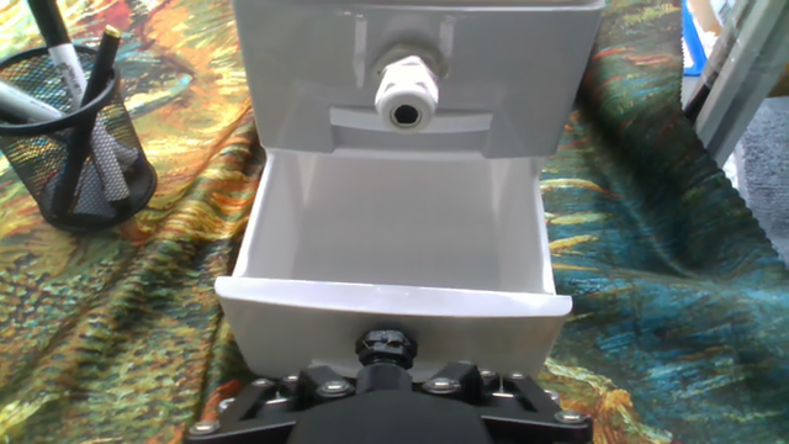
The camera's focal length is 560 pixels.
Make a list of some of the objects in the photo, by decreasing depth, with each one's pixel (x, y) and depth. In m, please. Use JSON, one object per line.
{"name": "black mesh pen holder", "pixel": [86, 168], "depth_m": 0.381}
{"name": "marker pen", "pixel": [51, 24], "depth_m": 0.347}
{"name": "marker pen", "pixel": [16, 106], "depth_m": 0.345}

